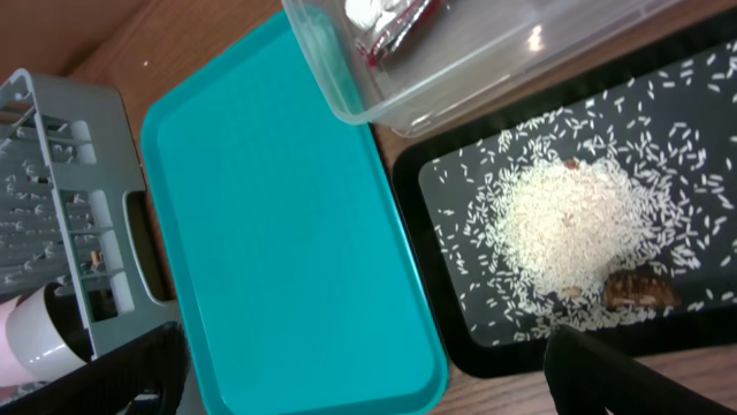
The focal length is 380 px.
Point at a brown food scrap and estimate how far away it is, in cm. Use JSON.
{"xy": [638, 287], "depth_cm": 25.5}
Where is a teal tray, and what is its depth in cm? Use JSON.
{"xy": [311, 327], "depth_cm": 38.6}
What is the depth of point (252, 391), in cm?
42.1
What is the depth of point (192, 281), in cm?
46.2
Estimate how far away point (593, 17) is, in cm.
27.6
